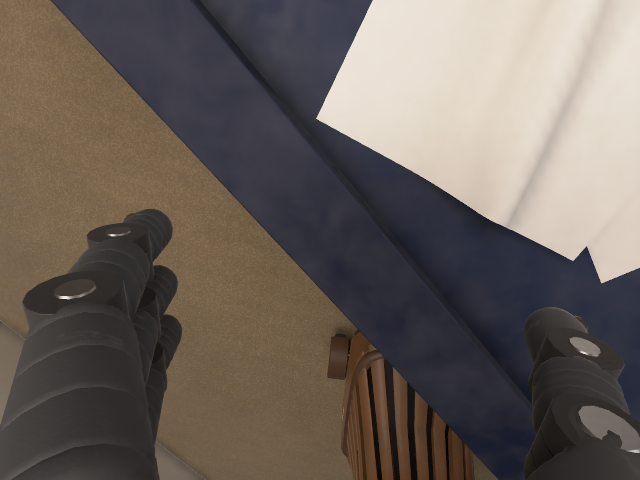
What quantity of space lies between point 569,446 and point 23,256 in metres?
1.530

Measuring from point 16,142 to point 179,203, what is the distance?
50.6 centimetres

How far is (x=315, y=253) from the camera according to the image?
0.230 m

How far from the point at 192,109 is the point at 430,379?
0.248 metres

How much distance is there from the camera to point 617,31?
186 millimetres

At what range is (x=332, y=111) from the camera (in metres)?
0.219

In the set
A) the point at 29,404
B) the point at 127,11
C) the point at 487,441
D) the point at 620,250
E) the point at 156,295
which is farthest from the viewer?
the point at 487,441

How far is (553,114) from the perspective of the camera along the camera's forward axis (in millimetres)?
185

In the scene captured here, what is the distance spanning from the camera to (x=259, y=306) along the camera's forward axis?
1.166 metres

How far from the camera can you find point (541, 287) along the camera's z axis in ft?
0.827

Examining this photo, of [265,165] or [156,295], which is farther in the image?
[265,165]

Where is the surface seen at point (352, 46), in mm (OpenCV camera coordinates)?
(19, -115, 205)

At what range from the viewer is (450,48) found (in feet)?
0.659

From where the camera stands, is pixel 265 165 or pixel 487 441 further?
pixel 487 441

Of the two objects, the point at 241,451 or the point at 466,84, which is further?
the point at 241,451

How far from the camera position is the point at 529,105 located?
0.602 feet

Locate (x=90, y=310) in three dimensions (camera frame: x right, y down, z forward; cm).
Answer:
(-4.4, 1.3, 6.6)

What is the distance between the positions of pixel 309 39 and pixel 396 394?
83.2cm

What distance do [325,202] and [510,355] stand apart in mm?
198

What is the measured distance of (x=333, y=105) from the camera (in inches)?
8.58

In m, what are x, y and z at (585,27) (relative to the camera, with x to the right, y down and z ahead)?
(0.130, -0.104, 0.169)

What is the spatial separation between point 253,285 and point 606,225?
39.68 inches

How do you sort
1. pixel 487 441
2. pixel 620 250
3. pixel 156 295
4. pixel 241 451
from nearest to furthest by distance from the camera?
pixel 156 295
pixel 620 250
pixel 487 441
pixel 241 451
